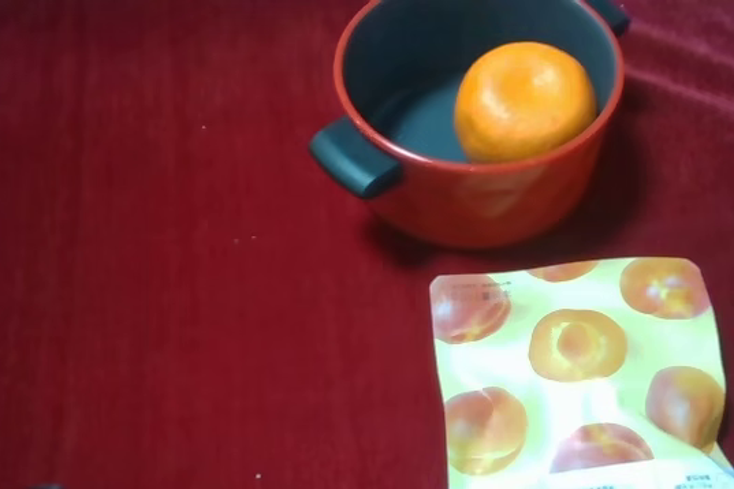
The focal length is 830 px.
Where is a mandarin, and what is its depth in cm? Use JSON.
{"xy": [524, 100], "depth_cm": 42.2}
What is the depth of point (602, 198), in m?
0.461
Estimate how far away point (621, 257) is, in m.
0.440
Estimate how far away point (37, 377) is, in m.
0.413
